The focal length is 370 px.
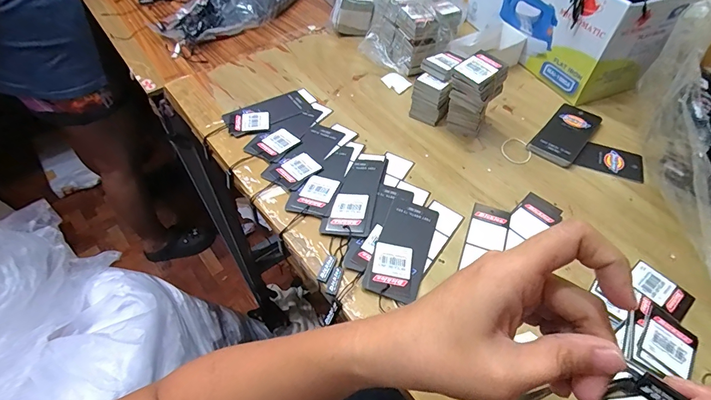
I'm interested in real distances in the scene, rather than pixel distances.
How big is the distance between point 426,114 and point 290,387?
1.179 feet

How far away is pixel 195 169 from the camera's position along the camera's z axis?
0.685 metres

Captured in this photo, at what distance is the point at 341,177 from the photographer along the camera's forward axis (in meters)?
0.415

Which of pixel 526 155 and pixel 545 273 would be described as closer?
pixel 545 273

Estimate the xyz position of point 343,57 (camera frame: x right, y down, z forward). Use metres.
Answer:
(-0.018, -0.223, 0.586)

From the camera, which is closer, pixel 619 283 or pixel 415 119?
pixel 619 283

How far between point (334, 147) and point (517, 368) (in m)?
0.336

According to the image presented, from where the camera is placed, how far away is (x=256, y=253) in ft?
3.158

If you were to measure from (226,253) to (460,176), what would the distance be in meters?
1.119

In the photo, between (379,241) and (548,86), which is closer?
(379,241)

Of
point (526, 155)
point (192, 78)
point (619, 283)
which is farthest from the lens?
point (192, 78)

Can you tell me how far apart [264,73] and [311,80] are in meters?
0.075

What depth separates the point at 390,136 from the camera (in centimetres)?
47.0

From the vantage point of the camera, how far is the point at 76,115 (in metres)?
0.876

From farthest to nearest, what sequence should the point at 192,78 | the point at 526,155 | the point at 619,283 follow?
the point at 192,78, the point at 526,155, the point at 619,283

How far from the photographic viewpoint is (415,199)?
1.311ft

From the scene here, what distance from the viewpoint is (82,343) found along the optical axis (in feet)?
2.239

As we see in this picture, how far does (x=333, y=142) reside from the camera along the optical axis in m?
0.454

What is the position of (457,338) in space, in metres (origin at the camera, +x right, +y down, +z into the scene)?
(0.043, 0.059, 0.158)

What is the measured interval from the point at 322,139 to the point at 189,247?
1080 millimetres

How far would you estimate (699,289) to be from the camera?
0.337m

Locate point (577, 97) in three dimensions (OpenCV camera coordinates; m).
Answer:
(0.296, -0.137, 0.500)

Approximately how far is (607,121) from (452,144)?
8.23 inches
